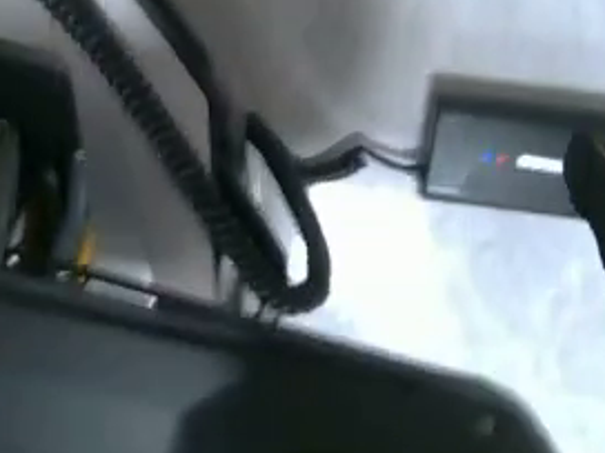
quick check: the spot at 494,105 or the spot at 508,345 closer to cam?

The spot at 494,105

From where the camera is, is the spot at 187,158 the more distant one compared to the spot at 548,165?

No

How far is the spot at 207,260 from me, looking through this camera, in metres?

Approx. 0.520 meters

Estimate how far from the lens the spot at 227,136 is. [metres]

Approx. 0.511 meters

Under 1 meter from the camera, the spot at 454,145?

Yes

